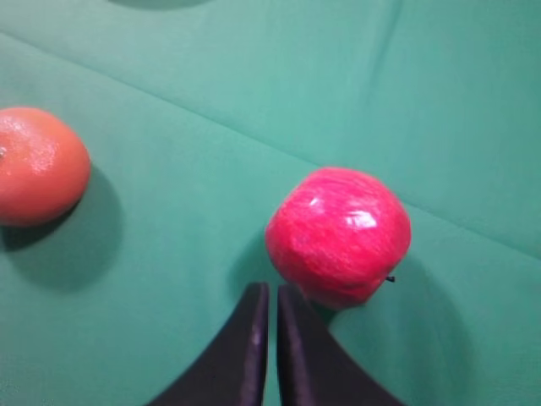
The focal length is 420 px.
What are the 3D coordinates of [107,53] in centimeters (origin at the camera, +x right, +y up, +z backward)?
(-12.4, 11.0, -32.4)

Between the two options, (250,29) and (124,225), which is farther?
(250,29)

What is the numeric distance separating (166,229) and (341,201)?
0.432ft

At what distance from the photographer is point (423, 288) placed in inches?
10.75

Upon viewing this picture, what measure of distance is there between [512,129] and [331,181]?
0.17 meters

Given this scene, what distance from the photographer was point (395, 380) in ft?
0.85

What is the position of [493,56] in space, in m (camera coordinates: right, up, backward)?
(0.169, 0.106, -0.319)

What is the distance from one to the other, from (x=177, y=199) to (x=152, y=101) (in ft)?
0.26

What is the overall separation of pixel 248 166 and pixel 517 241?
0.619ft

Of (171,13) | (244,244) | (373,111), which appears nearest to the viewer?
(244,244)

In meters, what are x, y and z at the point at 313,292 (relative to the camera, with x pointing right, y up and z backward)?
(0.023, -0.051, -0.220)

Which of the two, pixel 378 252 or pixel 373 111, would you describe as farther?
pixel 373 111

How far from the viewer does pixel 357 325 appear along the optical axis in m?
0.27

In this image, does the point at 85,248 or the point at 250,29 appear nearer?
the point at 85,248

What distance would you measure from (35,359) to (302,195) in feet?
0.65

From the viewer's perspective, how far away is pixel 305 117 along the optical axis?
30.7 cm

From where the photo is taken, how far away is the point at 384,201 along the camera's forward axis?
214 millimetres

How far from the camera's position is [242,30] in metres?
0.33

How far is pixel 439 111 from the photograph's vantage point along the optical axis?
1.008 feet

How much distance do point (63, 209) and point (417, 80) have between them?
26.4 centimetres

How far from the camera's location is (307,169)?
0.30m

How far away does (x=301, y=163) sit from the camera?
0.30 m

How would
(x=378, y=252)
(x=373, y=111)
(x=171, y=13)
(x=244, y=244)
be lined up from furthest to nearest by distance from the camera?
(x=171, y=13), (x=373, y=111), (x=244, y=244), (x=378, y=252)
